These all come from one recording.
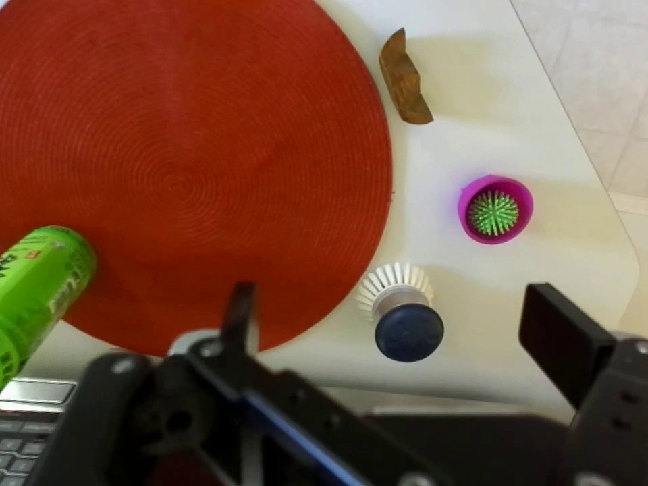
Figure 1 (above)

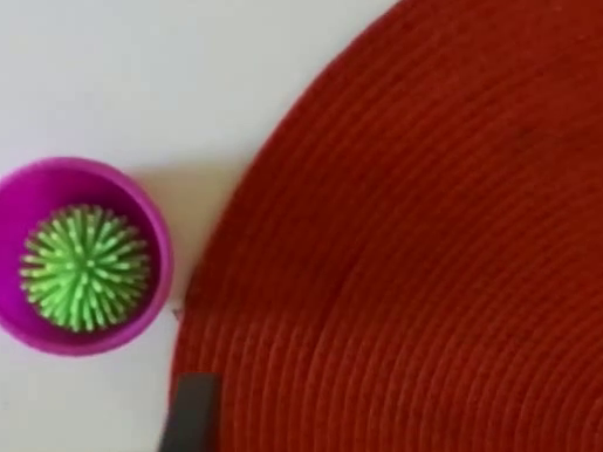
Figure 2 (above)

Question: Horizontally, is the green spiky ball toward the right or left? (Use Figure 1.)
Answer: right

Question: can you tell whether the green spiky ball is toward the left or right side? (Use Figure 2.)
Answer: left

